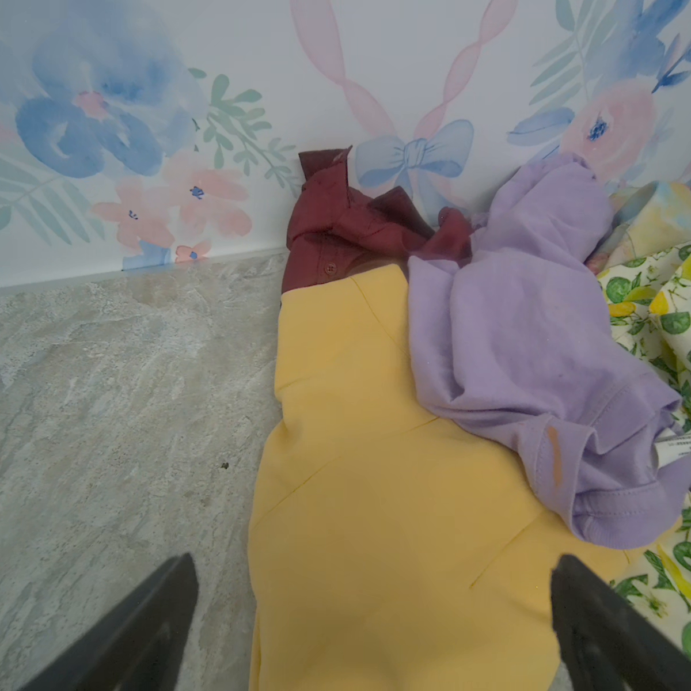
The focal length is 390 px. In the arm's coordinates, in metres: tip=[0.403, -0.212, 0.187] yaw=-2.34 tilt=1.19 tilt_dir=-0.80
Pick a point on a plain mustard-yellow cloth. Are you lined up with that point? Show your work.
Plain mustard-yellow cloth: at (368, 479)
Where the gripper would land if lowered straight down: (357, 639)
Offset right in the picture ≈ 0.006 m
Offset up in the picture ≈ 0.074 m
Picture right, in the arm's axes = (cos(yaw), sin(yaw)) = (cos(-2.34), sin(-2.34)) = (-0.696, -0.718)
Picture up, in the arm's axes = (-sin(yaw), cos(yaw)) = (0.718, -0.696)
Move = offset right * picture right + offset up * picture up = 0.006 * (-0.696, -0.718) + 0.074 * (0.718, -0.696) = (0.049, -0.056) m
Target = tip + move = (0.403, -0.212) + (0.049, -0.056) = (0.452, -0.268) m
Distance to move = sqrt(0.049^2 + (-0.056)^2) = 0.074 m
Lined up (within 0.02 m)? 0.074 >= 0.02, so no
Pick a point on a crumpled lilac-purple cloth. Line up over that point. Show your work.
Crumpled lilac-purple cloth: at (517, 335)
Where the gripper would land if lowered straight down: (357, 639)
Offset right in the picture ≈ 0.108 m
Offset up in the picture ≈ 0.157 m
Picture right, in the arm's axes = (cos(yaw), sin(yaw)) = (cos(-2.34), sin(-2.34)) = (-0.696, -0.718)
Picture up, in the arm's axes = (-sin(yaw), cos(yaw)) = (0.718, -0.696)
Move = offset right * picture right + offset up * picture up = 0.108 * (-0.696, -0.718) + 0.157 * (0.718, -0.696) = (0.038, -0.187) m
Target = tip + move = (0.403, -0.212) + (0.038, -0.187) = (0.441, -0.399) m
Distance to move = sqrt(0.038^2 + (-0.187)^2) = 0.191 m
Already lined up (within 0.02 m)? 0.191 >= 0.02, so no
